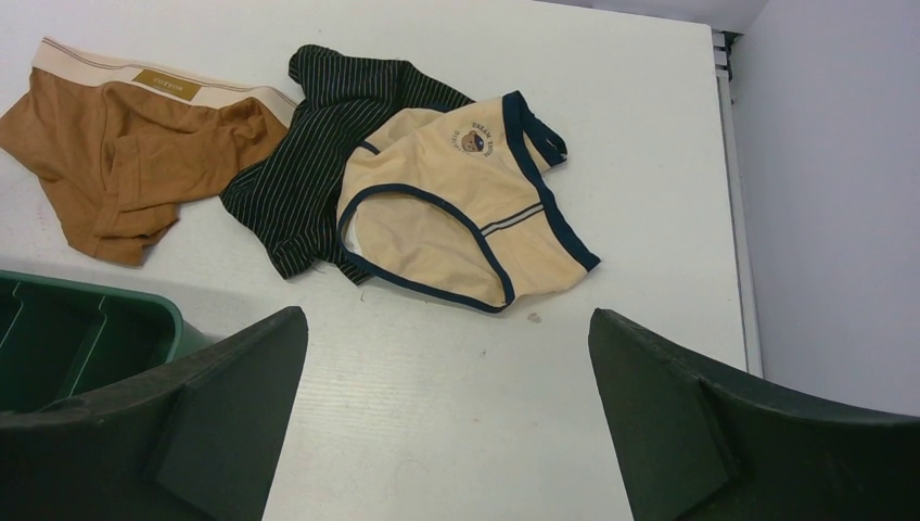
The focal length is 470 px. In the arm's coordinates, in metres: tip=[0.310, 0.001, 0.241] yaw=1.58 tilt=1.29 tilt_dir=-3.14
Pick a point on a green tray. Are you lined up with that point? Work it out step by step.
Green tray: at (85, 317)
Where the gripper would land if lowered vertically: (441, 407)
Gap right in the image ≈ -0.285 m
Gap up in the image ≈ 0.064 m
Image right, in the arm's axes = (cos(yaw), sin(yaw)) = (cos(1.58), sin(1.58)) = (-0.009, 1.000)
Image up, in the arm's axes = (-sin(yaw), cos(yaw)) = (-1.000, -0.009)
Move = gap right × image right + gap up × image up = -0.285 × (-0.009, 1.000) + 0.064 × (-1.000, -0.009) = (-0.061, -0.286) m
New position = tip + move = (0.310, 0.001) + (-0.061, -0.286) = (0.249, -0.285) m
Length of the move = √((-0.061)² + (-0.286)²) = 0.292 m
Lined up (within 0.02 m)? 0.292 ≥ 0.02, so no
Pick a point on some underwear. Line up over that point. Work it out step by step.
Underwear: at (136, 135)
Where the gripper would land if lowered vertically: (441, 407)
Gap right in the image ≈ -0.295 m
Gap up in the image ≈ 0.244 m
Image right, in the arm's axes = (cos(yaw), sin(yaw)) = (cos(1.58), sin(1.58)) = (-0.009, 1.000)
Image up, in the arm's axes = (-sin(yaw), cos(yaw)) = (-1.000, -0.009)
Move = gap right × image right + gap up × image up = -0.295 × (-0.009, 1.000) + 0.244 × (-1.000, -0.009) = (-0.241, -0.297) m
New position = tip + move = (0.310, 0.001) + (-0.241, -0.297) = (0.069, -0.296) m
Length of the move = √((-0.241)² + (-0.297)²) = 0.382 m
Lined up already (within 0.02 m)? 0.382 ≥ 0.02, so no
